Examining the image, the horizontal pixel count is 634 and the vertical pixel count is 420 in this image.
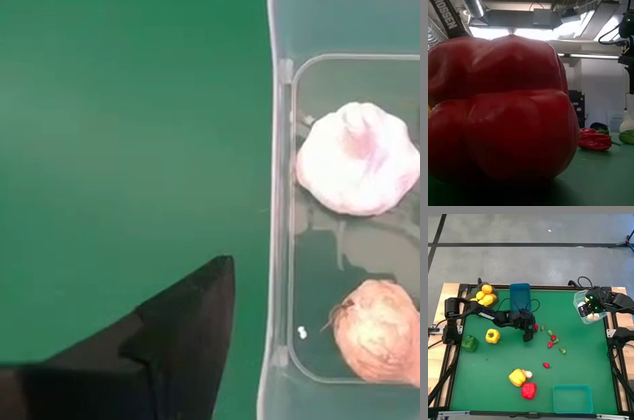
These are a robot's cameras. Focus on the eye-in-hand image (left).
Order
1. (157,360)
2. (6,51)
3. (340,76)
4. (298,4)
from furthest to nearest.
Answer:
(6,51)
(340,76)
(298,4)
(157,360)

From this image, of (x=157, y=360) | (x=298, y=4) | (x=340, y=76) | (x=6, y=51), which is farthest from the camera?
(x=6, y=51)

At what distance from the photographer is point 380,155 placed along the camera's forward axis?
0.17m

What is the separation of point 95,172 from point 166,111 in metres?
0.05

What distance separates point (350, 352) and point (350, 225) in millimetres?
66

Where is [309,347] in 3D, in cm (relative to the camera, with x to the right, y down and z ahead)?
(5.0, 6.8, 21.2)

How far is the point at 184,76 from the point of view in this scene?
0.24 m

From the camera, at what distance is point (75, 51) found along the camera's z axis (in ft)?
0.84

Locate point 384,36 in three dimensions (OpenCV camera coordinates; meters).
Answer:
(0.091, -0.092, 0.214)

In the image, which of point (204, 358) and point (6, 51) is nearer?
point (204, 358)

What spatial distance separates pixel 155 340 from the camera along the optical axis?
6.7 cm

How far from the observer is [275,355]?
215 mm

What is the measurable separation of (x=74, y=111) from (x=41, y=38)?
0.158ft

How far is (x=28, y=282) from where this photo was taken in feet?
0.80

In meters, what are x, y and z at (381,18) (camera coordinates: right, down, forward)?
(0.082, -0.093, 0.196)

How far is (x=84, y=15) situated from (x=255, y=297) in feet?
0.60

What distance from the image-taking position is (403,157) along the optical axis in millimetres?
181

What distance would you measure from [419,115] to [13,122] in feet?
0.72

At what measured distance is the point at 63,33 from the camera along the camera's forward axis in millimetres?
259

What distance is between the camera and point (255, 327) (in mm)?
218

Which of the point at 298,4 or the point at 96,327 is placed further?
the point at 96,327

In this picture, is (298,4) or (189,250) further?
(189,250)
